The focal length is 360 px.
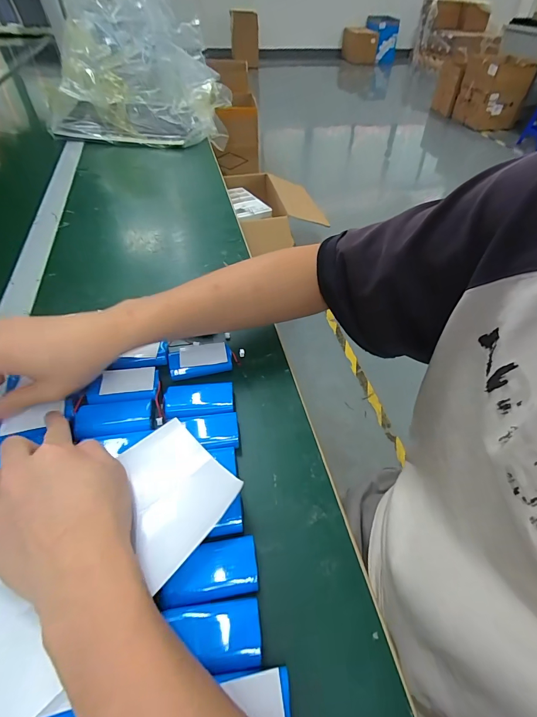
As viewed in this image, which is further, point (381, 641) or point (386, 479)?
point (386, 479)

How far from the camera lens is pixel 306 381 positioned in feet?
4.24

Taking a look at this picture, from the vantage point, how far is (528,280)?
227 mm

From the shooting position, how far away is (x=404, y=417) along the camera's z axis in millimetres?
1158

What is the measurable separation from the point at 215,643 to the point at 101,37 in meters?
1.13

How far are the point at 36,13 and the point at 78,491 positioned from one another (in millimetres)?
2802

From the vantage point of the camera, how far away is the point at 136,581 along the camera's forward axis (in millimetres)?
226

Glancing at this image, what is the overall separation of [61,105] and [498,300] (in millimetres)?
1033

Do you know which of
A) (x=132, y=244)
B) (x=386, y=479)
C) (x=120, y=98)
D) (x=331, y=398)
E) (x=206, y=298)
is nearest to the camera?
(x=206, y=298)

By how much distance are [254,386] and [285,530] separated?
0.15 m

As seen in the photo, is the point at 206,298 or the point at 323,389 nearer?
the point at 206,298

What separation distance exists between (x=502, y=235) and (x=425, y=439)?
0.24m

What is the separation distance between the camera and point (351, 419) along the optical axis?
1.20 meters

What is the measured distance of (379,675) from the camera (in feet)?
0.81

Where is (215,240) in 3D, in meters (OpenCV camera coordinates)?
(-0.088, -0.200, 0.600)

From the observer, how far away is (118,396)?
368 millimetres

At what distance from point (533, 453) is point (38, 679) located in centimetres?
32.5

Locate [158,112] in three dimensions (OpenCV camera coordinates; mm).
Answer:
(-253, -570, 816)

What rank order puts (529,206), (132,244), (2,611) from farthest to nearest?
(132,244) → (2,611) → (529,206)

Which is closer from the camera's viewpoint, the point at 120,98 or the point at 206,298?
the point at 206,298

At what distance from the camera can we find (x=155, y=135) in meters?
0.84

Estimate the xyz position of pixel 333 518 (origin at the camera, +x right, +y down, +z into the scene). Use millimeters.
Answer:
(56, 137, 310)

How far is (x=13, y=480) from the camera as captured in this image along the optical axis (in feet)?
0.83
